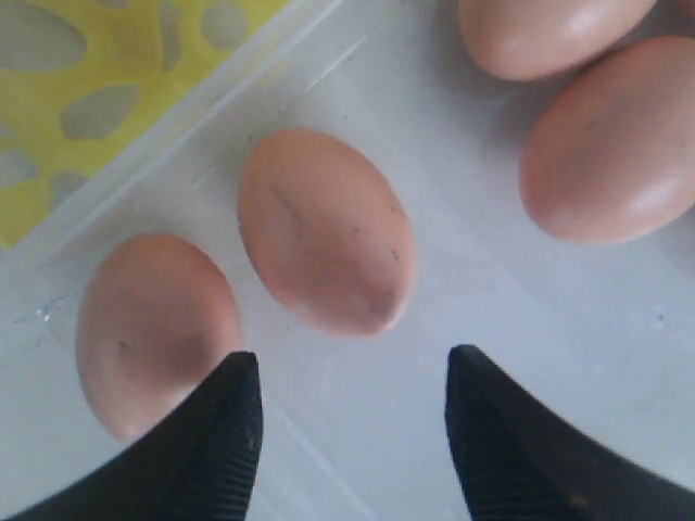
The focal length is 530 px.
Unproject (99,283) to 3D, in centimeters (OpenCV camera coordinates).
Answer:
(-6.4, 1.2, 13.9)

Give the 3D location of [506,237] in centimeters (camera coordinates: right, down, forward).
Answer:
(5.1, 0.0, 17.1)

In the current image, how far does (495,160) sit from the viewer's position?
0.547 ft

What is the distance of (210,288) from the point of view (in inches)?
5.62

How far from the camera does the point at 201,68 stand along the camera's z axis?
159mm

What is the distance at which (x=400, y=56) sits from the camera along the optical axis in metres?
0.160

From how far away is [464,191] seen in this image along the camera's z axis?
168mm

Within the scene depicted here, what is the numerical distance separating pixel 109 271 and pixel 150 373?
0.029 meters

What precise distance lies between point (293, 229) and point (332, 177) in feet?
0.053

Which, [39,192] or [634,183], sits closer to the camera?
[634,183]

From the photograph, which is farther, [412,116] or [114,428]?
[412,116]

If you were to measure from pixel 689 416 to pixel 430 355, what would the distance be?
0.298 ft

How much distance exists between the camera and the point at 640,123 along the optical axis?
0.124 metres

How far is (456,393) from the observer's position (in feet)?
0.360

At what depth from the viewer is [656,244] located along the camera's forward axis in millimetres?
172

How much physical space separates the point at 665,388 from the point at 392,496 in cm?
9.9

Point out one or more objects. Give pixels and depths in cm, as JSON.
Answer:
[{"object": "egg", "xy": [324, 244], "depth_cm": 12.8}]
